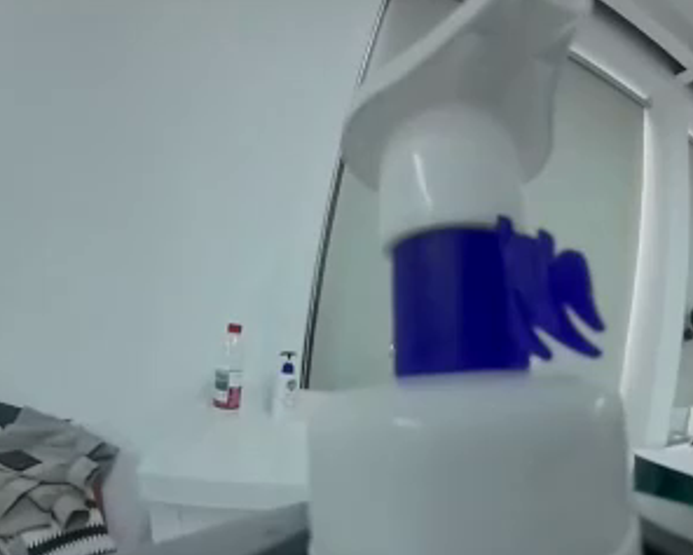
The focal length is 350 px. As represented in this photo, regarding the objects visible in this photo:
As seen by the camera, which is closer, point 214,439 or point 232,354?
point 214,439

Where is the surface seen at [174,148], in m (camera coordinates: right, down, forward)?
(-0.502, -0.363, 1.021)

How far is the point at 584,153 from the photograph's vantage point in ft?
4.596

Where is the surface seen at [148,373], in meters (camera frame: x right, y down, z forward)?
(-0.555, 0.247, 0.967)

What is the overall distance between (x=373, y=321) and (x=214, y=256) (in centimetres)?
55.0

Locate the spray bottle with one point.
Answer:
[464,418]

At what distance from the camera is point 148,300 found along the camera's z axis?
983mm

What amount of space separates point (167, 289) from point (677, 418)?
2.813m

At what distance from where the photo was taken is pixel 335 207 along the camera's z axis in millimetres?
1249

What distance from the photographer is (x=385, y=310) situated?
1.244m

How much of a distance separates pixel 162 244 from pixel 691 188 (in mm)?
2697

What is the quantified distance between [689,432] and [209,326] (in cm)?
288.8

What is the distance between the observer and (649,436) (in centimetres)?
115.6

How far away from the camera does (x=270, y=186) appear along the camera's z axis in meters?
1.045

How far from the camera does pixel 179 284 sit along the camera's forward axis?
99.5 cm

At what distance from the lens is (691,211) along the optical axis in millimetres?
1484

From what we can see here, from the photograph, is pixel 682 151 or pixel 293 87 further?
pixel 682 151

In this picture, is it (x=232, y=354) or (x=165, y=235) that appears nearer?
(x=232, y=354)
